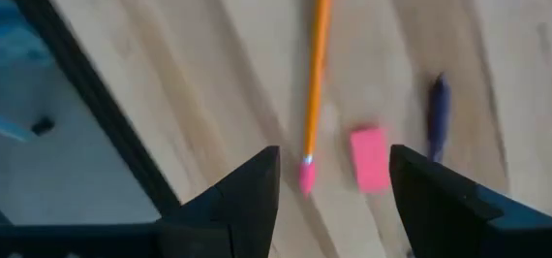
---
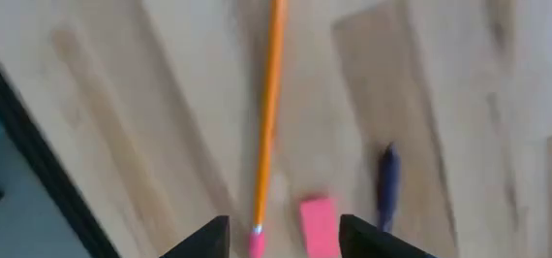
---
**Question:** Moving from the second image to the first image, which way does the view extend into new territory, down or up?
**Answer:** down

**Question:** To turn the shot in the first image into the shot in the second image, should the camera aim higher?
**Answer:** yes

